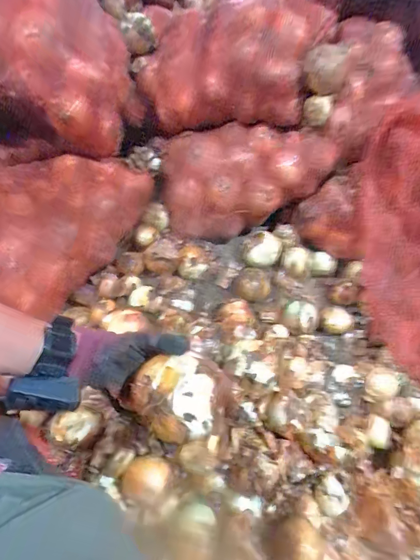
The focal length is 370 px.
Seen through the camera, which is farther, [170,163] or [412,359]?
[170,163]

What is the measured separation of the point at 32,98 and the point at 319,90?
618mm

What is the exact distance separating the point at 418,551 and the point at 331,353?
0.39 metres

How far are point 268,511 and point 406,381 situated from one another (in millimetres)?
388

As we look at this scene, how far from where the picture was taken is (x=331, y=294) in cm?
92.4

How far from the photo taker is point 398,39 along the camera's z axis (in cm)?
81.3

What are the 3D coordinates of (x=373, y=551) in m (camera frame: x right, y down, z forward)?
(0.248, 0.412, 0.560)

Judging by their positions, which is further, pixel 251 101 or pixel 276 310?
pixel 251 101

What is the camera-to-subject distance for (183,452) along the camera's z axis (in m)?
0.57

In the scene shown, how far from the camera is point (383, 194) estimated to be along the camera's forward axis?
888 millimetres

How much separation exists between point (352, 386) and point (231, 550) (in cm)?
38.6

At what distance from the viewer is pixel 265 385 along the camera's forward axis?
66.6 centimetres

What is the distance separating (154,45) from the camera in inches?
36.24

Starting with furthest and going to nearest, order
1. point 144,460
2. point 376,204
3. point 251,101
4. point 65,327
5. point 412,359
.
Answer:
point 251,101, point 376,204, point 412,359, point 144,460, point 65,327

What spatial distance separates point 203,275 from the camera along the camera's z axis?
91.9 centimetres

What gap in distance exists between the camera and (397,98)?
846mm

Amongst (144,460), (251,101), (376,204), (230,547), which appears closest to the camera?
(230,547)

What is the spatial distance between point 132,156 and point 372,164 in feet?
1.92

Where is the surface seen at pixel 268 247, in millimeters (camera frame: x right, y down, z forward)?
(154, -86, 964)

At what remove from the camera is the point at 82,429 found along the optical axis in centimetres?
61.3

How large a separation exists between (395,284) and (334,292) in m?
0.14

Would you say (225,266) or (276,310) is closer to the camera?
(276,310)

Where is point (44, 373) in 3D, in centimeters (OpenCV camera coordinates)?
(-17.7, 10.0, 39.4)
